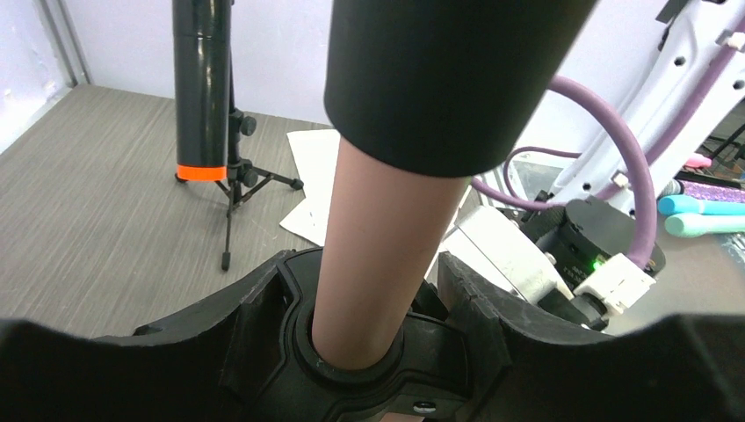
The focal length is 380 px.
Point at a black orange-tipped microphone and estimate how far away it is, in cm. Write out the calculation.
Position in the image: (200, 43)
Edges: (175, 90), (228, 90)
Size in the image = 228 - 175 = 53 px
Real size ≈ 3.4 cm
Distance from the camera = focal length × real size / size in the image = 380 × 3.4 / 53 = 24.4 cm
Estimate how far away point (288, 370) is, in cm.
9.6
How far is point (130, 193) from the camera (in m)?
0.51
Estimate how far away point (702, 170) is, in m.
0.88
